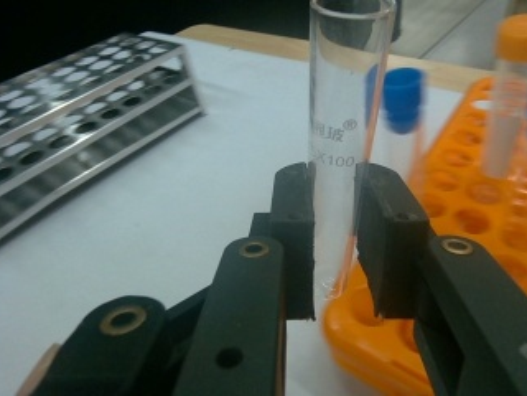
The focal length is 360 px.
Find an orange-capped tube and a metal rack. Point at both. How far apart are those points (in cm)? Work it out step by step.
Orange-capped tube: at (524, 38), depth ≈ 14.1 cm
Metal rack: at (50, 131), depth ≈ 28.9 cm
Offset across the image ≈ 29.6 cm
Depth offset = 28.9 - 14.1 = 14.8 cm
Total distance = √(offset across the image² + depth offset²) = √(29.6² + 14.8²) = 33.1 cm
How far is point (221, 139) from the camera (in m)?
0.342
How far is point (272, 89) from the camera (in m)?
0.402
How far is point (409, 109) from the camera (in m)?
0.126
